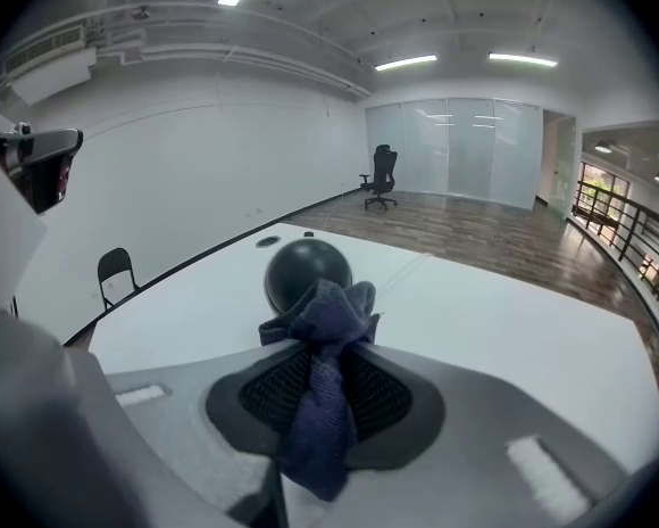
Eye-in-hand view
The distance separating the spot at pixel <381, 326> and the cloth seen at <320, 364> is roughly 10 centimeters.
The distance between the camera and the cloth seen at <320, 364> comes out to 10 centimeters.
The range from the camera to the spot at pixel <183, 316> is 21 centimeters.
The spot at pixel <474, 216> lies at roughly 228 centimeters from the camera.
Taking depth into account, the spot at pixel <303, 221> and the spot at pixel <422, 266> are 284 centimeters apart.
